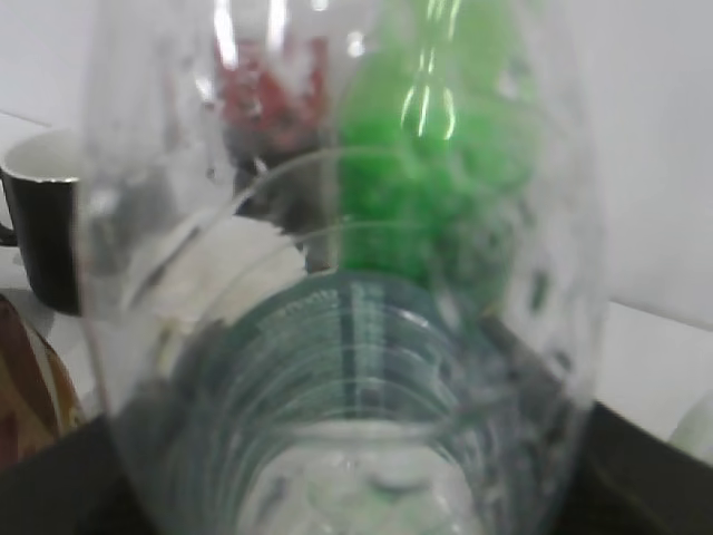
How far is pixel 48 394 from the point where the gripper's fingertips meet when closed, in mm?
107

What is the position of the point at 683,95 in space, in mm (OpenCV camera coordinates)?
(160, -75, 272)

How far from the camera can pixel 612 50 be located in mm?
281

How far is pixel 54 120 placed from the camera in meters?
0.57

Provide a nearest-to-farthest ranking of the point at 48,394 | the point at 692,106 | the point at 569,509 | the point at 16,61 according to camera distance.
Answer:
the point at 569,509, the point at 48,394, the point at 692,106, the point at 16,61

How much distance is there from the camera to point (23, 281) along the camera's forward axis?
0.35 m

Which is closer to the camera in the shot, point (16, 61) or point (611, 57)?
point (611, 57)

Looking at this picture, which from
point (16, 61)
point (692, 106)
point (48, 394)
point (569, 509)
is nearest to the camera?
point (569, 509)

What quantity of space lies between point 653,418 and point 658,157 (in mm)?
135

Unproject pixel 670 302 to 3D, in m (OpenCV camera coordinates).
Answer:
(0.184, 0.033, 0.326)

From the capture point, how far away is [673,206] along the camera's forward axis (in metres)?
0.30

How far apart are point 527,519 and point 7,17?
0.63m

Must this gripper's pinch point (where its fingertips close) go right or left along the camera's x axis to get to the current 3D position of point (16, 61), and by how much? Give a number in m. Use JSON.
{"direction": "left", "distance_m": 0.346}

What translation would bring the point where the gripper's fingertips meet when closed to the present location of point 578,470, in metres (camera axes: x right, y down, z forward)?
(0.028, 0.002, -0.054)

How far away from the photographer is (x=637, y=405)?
0.828ft

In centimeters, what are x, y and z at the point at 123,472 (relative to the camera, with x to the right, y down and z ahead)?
(-2.9, 2.7, 6.7)

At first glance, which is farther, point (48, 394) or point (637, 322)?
point (637, 322)

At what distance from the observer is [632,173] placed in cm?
30.3

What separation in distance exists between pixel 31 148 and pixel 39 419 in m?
0.22

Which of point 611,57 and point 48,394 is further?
point 611,57

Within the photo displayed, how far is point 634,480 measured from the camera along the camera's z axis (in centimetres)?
6.4

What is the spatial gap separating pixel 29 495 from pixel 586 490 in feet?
0.21

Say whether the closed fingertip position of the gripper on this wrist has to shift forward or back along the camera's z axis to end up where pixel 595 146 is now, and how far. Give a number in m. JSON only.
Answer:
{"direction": "forward", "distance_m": 0.187}

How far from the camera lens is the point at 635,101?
0.29 m

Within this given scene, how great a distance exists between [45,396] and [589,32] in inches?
11.35

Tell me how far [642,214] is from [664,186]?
20 millimetres

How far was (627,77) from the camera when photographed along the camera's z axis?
282 millimetres
